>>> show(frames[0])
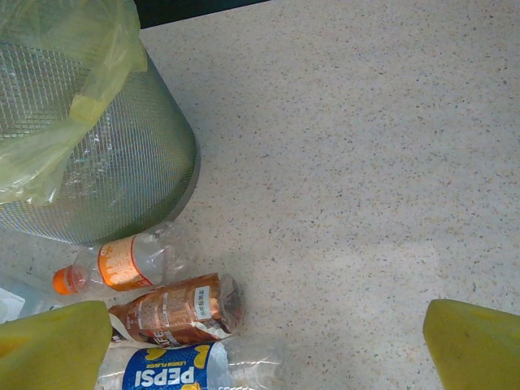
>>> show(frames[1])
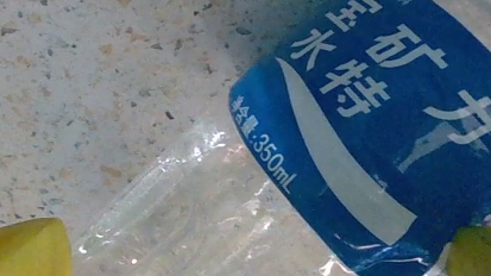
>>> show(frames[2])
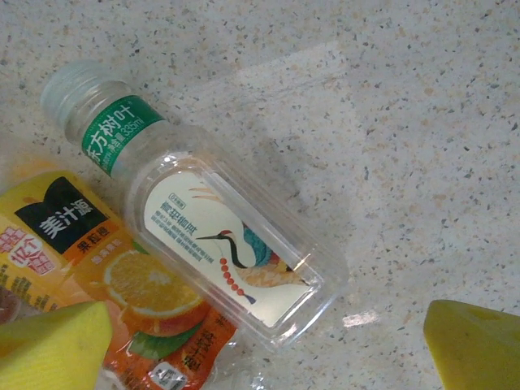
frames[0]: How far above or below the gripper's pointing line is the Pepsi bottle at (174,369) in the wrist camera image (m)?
0.173 m down
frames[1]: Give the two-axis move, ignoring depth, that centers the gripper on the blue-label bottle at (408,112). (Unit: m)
0.029 m to the right; 0.024 m up
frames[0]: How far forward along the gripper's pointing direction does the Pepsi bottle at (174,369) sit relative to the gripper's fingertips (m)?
about 0.105 m
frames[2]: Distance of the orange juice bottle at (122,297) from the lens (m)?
about 0.142 m
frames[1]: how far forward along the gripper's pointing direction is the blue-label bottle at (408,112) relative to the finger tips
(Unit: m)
about 0.012 m
